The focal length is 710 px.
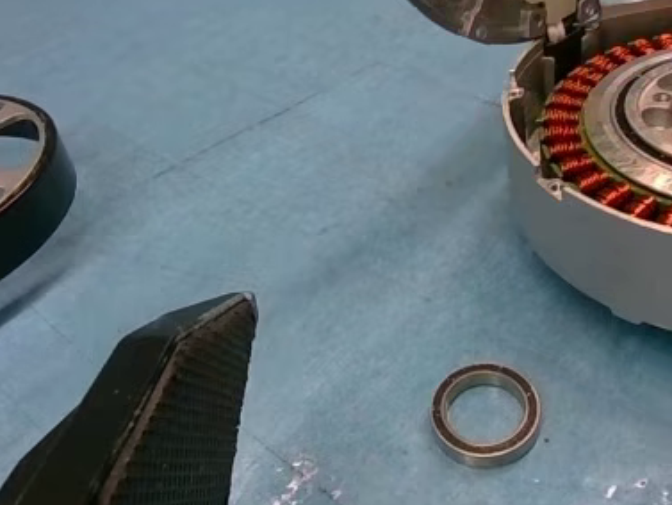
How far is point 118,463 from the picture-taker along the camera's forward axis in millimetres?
68

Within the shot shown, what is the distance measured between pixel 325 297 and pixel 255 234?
3.0cm

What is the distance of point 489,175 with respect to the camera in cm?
18.3

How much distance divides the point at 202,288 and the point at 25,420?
4.6 centimetres

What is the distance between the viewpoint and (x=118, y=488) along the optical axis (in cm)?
6.7

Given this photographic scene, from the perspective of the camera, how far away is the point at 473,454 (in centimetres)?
12.5

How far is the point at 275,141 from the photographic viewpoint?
0.212m

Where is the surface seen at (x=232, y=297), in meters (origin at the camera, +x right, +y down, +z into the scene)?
(-0.015, 0.006, 0.104)

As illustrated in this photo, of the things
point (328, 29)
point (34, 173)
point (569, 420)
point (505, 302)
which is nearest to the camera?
point (569, 420)

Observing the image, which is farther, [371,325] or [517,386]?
[371,325]

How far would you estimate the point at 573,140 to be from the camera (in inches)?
5.69

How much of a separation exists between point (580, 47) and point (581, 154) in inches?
1.69

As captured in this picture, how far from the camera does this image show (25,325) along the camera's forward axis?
0.178m

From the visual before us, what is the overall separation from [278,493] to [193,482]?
53 mm

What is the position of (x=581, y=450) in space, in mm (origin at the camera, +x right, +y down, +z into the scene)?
(44, 36, 124)

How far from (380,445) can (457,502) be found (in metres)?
0.019

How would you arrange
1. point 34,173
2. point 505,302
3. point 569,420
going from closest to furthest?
point 569,420, point 505,302, point 34,173

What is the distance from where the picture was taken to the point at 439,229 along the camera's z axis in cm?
17.3

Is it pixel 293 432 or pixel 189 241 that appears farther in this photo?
pixel 189 241

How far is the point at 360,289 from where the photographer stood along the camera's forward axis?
0.164 meters

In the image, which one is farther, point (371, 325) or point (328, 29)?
point (328, 29)

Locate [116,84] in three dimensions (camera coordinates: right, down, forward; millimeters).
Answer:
(-77, -59, 256)

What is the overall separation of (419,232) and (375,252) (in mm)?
12
